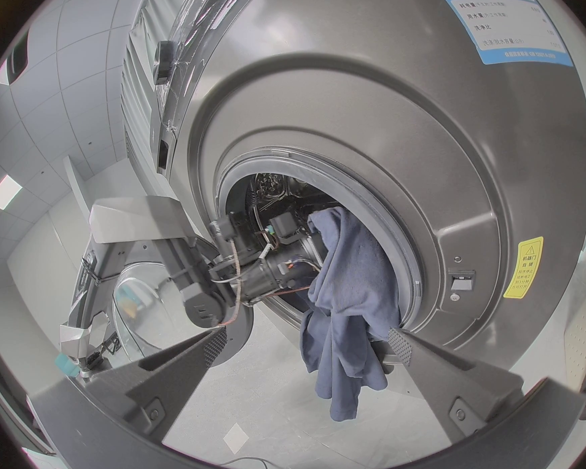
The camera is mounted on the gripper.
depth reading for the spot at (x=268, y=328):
80.5 centimeters
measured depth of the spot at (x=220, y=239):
22.6 centimeters
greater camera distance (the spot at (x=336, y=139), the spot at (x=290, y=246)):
The spot at (x=290, y=246)
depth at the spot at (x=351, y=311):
16.5 centimeters
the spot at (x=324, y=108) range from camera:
9.8 centimeters
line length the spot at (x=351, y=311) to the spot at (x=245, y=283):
14.0 centimeters
